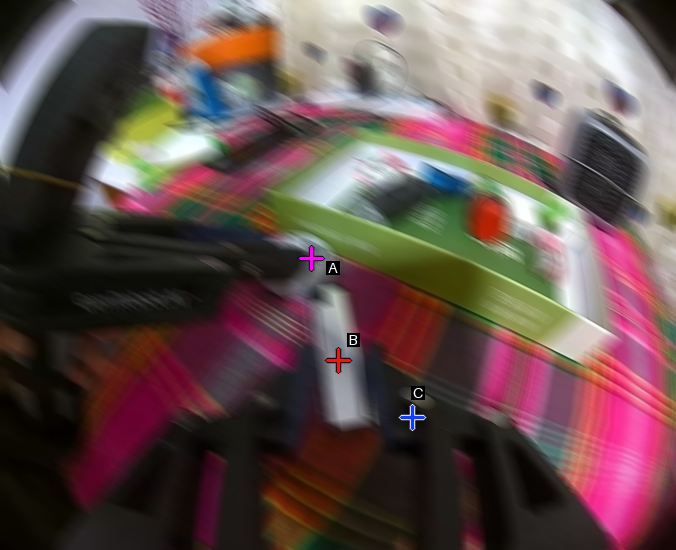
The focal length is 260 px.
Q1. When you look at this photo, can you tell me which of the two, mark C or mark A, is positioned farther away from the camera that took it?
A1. mark A

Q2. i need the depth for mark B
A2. 11.1 cm

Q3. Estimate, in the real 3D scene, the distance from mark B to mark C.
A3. 4.7 cm

